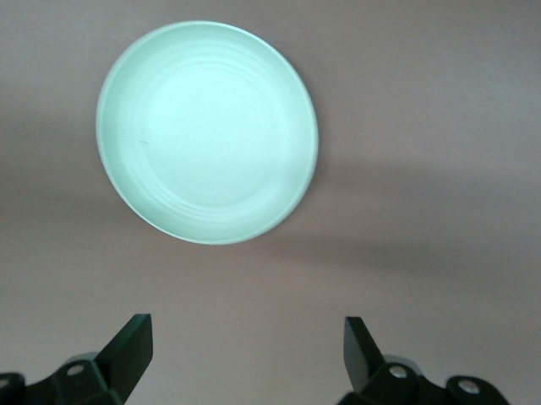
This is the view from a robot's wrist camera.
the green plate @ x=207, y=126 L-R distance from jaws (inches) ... left 2
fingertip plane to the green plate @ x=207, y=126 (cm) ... 21
